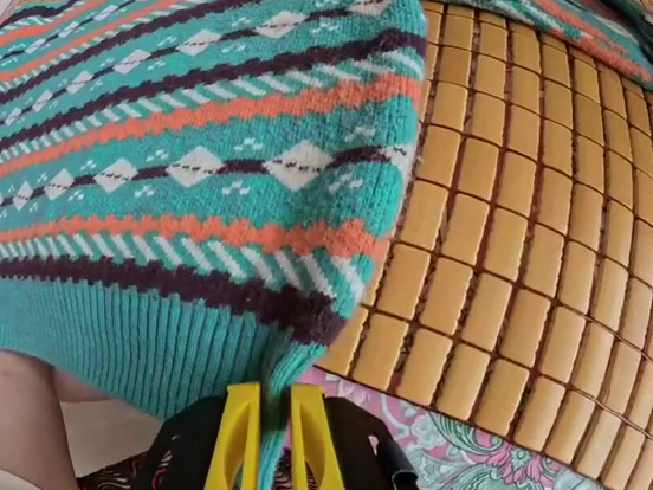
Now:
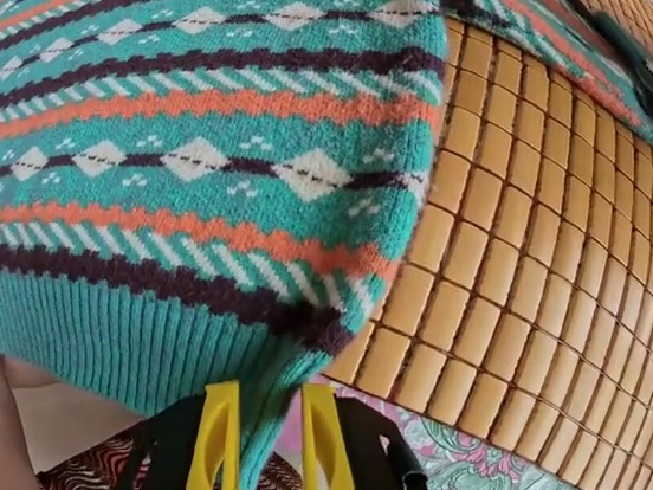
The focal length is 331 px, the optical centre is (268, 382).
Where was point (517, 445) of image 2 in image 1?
[546, 444]
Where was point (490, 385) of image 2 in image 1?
[507, 372]
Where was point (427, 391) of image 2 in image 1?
[433, 381]
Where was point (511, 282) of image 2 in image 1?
[522, 254]
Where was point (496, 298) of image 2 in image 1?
[505, 273]
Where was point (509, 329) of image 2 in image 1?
[524, 307]
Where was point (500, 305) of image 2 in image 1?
[512, 281]
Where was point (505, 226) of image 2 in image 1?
[508, 194]
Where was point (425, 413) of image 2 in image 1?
[432, 407]
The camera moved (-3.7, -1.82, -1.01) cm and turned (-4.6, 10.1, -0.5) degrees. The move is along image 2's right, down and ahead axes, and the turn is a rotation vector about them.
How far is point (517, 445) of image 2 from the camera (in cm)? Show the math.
Match in image 1: (546, 444)
Lens distortion: too large to triangulate
Estimated depth ~ 17.7 cm
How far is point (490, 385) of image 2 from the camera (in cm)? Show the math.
Match in image 1: (507, 372)
Lens distortion: too large to triangulate
Estimated depth ~ 17.4 cm
